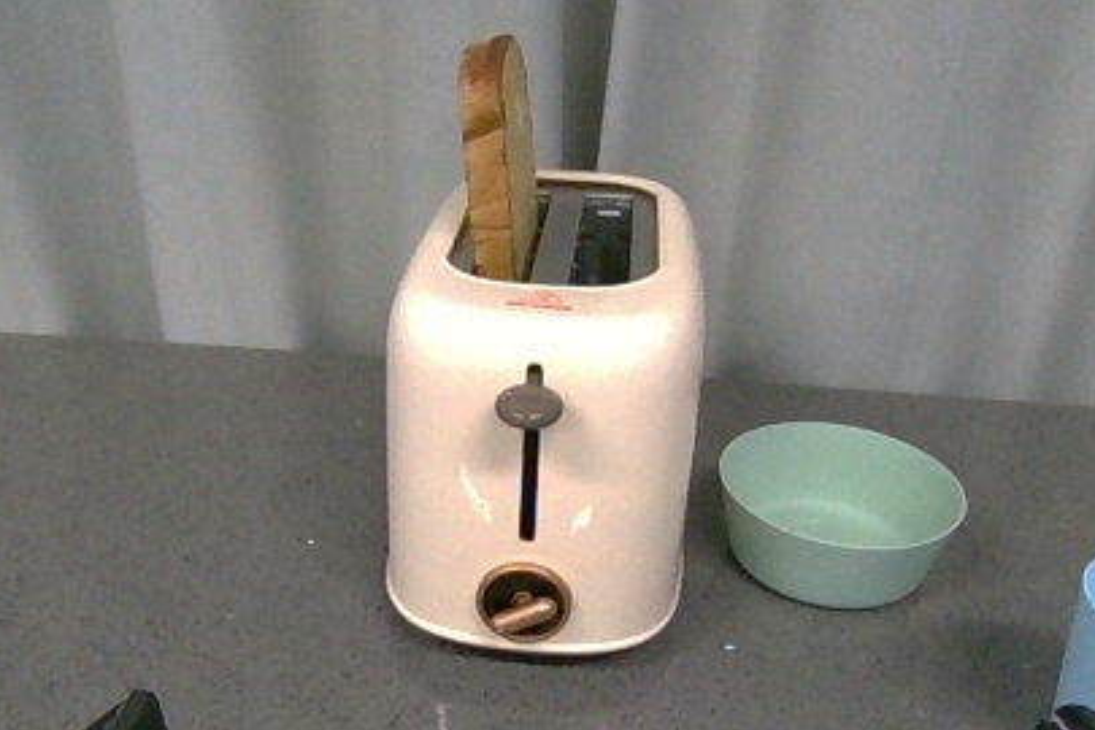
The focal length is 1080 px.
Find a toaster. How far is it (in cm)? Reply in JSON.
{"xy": [544, 393], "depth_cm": 38.4}
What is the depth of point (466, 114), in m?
0.431
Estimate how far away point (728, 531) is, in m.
0.532
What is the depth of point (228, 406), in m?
0.696
